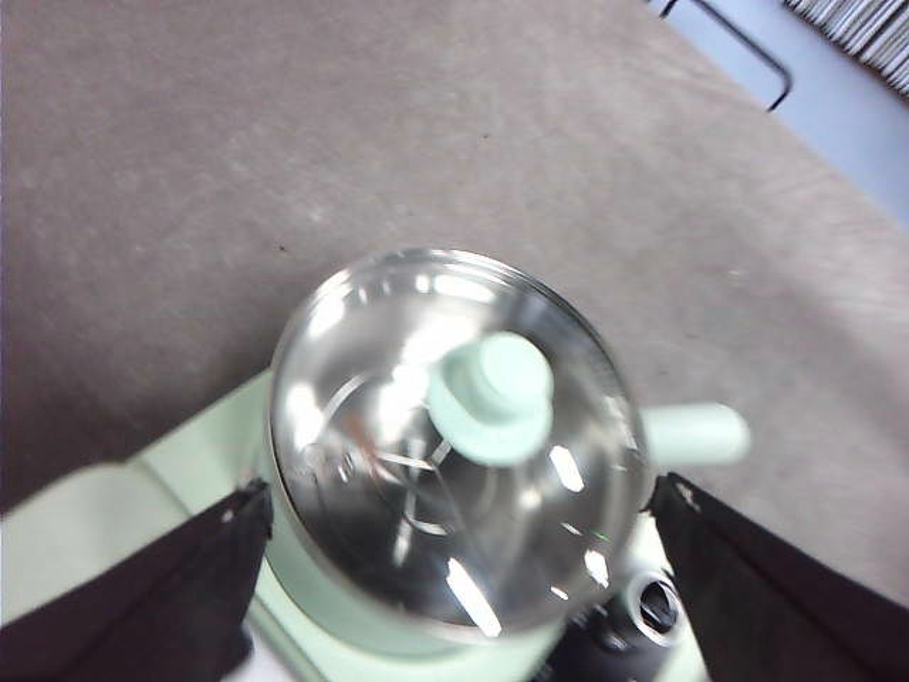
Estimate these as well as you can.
Jaw opening for the green knob near 490,397? A rough figure will do.

~4 cm

How far away does the green knob near 490,397 sit from the point where this was shot? A rough figure will do.

~22 cm

